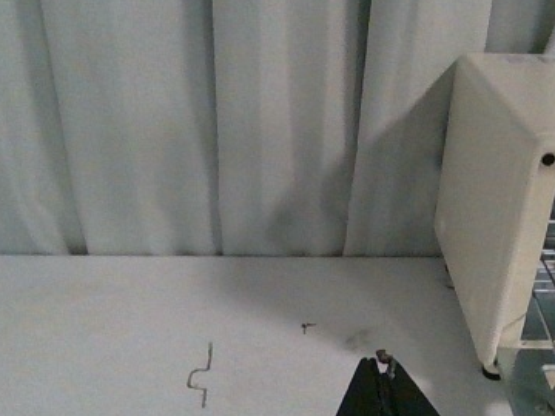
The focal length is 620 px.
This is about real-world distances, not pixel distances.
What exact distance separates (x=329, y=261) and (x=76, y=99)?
273 millimetres

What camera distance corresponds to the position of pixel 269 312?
539mm

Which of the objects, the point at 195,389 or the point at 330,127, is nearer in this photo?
the point at 195,389

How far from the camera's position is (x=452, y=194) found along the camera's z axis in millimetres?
510

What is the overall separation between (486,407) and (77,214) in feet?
1.31

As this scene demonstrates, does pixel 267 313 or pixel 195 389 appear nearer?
pixel 195 389

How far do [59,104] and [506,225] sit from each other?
1.203 ft

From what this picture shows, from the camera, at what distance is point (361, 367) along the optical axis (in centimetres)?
9.3

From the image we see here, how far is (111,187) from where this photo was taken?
565mm

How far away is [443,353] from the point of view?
1.580ft

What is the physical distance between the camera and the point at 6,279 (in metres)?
0.59

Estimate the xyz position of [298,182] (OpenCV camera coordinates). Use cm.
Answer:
(1.9, -2.3, 56.0)

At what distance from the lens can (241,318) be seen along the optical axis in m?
0.53

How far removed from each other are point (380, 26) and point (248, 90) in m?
0.12

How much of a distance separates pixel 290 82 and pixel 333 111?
45mm

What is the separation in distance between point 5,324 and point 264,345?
8.73 inches

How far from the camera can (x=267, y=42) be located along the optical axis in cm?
49.2

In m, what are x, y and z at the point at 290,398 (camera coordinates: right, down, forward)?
(0.010, 0.140, 0.448)

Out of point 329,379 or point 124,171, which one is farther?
point 124,171

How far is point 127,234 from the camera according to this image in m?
0.59

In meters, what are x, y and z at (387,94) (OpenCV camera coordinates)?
(0.091, -0.093, 0.507)
